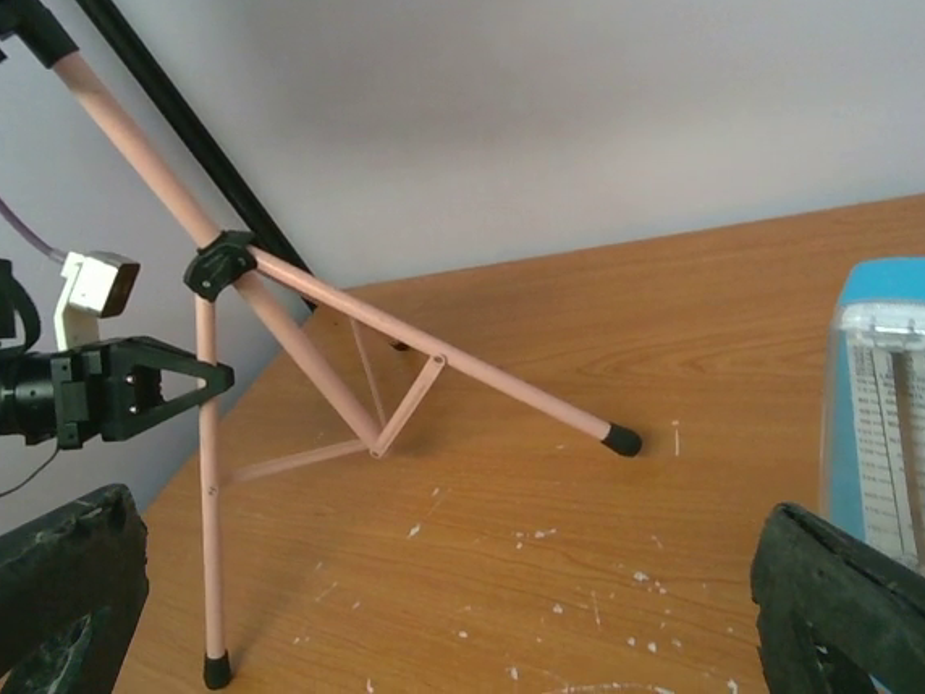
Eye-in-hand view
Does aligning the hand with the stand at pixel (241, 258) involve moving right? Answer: no
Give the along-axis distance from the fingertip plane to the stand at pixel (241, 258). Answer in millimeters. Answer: 344
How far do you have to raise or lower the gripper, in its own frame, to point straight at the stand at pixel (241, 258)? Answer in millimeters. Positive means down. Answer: 108
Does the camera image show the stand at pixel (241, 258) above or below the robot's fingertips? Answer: above
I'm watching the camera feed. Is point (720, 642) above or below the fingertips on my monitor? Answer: below
